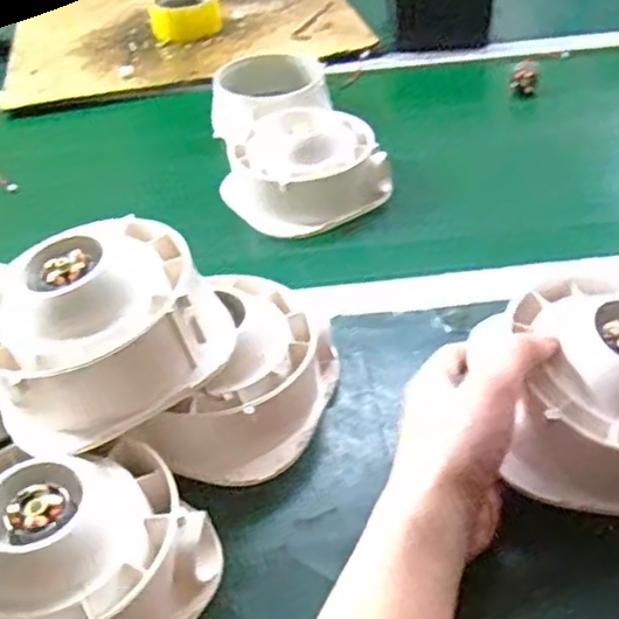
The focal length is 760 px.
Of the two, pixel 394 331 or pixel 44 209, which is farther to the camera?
pixel 44 209

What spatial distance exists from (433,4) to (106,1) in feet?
1.620

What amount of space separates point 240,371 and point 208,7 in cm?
67.9

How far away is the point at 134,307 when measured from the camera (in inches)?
16.21

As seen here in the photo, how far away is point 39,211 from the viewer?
27.86 inches

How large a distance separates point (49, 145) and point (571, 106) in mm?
561

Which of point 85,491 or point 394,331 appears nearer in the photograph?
point 85,491

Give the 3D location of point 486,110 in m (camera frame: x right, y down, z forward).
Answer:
(0.197, -0.221, 0.840)

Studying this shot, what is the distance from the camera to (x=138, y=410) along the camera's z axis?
1.369ft

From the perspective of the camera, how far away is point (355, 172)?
0.663 m

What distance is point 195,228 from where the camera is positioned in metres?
0.712

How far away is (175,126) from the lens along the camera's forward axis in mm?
824

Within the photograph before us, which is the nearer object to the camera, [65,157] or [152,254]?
[152,254]

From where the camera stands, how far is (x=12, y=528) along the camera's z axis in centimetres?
36.3

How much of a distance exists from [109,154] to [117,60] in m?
0.231

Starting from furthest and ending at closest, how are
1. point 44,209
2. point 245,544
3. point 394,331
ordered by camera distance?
1. point 44,209
2. point 394,331
3. point 245,544

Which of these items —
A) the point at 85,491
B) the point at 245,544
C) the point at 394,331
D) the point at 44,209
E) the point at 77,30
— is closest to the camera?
the point at 85,491

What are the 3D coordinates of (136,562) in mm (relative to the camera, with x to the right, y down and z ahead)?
(-83, 121, 365)

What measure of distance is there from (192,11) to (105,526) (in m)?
0.763

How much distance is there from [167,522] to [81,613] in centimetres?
5.6

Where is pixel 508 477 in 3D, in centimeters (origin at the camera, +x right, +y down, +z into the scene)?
(10.6, 8.9, 40.2)

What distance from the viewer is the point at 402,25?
2.914 ft

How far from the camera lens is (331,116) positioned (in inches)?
27.41
